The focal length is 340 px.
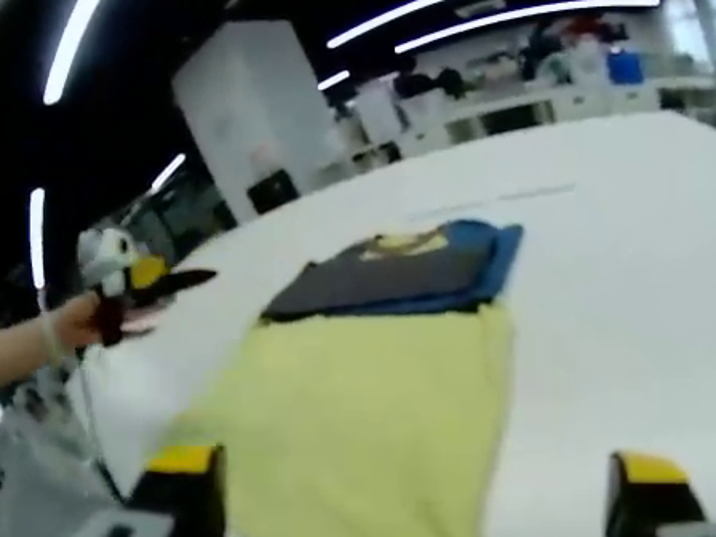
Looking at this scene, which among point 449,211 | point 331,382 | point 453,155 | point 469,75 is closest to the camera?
point 331,382

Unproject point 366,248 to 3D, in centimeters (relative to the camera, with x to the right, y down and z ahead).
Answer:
(1.3, -3.1, 52.1)

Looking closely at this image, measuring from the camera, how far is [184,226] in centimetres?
505.0

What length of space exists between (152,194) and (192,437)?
5867mm

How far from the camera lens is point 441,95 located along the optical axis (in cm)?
237.6

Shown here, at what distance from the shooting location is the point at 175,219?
198.85 inches

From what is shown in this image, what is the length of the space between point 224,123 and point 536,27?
551.3 centimetres

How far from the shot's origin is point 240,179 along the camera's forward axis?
9.965ft

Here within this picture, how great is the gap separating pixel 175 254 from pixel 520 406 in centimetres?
610.3

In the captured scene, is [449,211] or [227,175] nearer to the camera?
[449,211]

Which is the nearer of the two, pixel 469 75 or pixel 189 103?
pixel 189 103

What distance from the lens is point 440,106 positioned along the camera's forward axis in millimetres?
2285

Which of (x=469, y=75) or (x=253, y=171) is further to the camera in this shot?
(x=469, y=75)

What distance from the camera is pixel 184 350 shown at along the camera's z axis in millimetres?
540

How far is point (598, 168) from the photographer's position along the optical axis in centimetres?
44.0

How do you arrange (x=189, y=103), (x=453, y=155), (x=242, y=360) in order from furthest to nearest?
(x=189, y=103)
(x=453, y=155)
(x=242, y=360)

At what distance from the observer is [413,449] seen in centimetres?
18.9

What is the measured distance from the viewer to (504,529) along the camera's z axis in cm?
11.8

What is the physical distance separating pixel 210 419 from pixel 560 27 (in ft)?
23.037

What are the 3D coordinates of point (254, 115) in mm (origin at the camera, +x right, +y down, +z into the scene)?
(-951, -1353, 2668)

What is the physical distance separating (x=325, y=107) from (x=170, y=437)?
3.568 m

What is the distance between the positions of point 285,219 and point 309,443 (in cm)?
99.3

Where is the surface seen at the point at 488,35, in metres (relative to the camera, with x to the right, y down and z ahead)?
(2.146, -4.354, 4.718)
